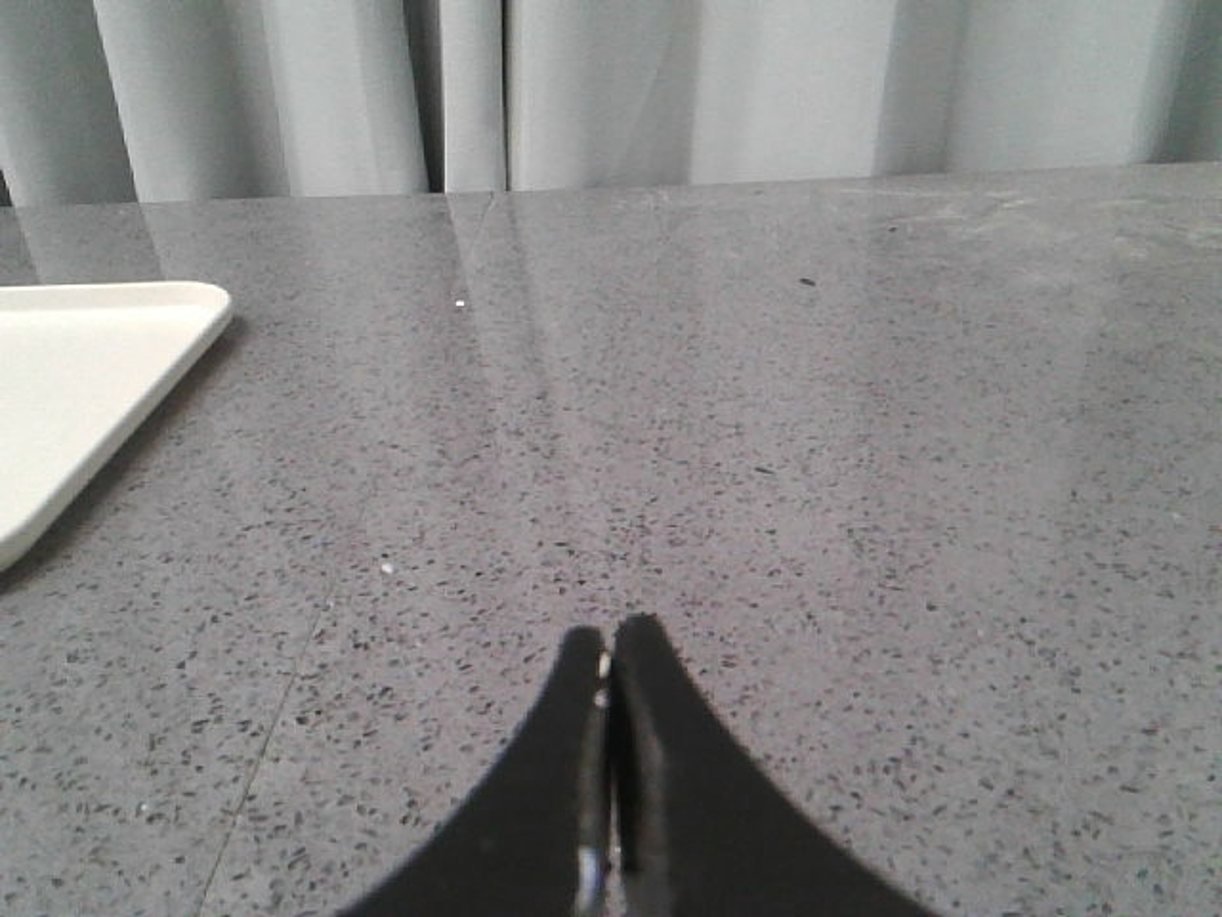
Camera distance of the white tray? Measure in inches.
around 14.9 inches
